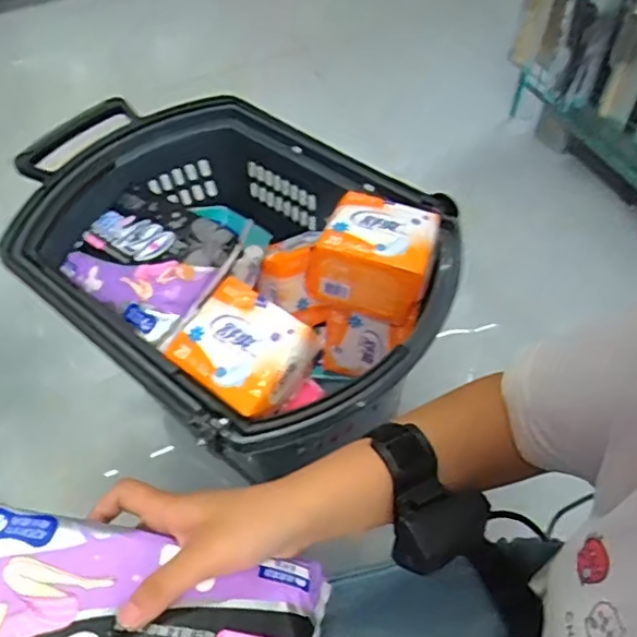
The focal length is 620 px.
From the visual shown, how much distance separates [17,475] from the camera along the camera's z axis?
110.5cm

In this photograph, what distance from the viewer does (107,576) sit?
1.146 ft

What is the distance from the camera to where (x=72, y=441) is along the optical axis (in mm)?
1125

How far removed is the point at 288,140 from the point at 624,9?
0.726m

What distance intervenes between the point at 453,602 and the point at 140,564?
26.3 centimetres

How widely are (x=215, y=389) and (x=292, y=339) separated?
87mm

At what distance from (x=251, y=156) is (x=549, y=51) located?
73.5cm

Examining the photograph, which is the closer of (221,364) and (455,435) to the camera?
(455,435)

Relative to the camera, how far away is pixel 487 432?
1.401 feet

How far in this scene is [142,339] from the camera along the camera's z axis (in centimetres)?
63.7

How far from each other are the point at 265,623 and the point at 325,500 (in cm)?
7.7

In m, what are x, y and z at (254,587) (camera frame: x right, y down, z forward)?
(-0.038, 0.159, 0.366)

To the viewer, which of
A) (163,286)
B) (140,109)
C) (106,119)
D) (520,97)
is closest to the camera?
(163,286)

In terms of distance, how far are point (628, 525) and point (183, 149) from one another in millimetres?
761

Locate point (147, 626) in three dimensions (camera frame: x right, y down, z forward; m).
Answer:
(-0.094, 0.169, 0.339)

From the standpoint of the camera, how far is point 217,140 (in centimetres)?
86.4

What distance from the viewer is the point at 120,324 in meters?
0.656

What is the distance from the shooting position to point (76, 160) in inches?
32.00

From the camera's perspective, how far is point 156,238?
703 millimetres

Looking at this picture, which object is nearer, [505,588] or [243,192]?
[505,588]

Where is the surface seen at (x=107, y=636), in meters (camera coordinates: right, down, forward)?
(-0.113, 0.170, 0.330)

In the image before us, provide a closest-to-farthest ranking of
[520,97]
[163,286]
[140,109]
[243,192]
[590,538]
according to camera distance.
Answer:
[590,538] < [163,286] < [243,192] < [520,97] < [140,109]

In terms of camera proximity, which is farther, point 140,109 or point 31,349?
point 140,109
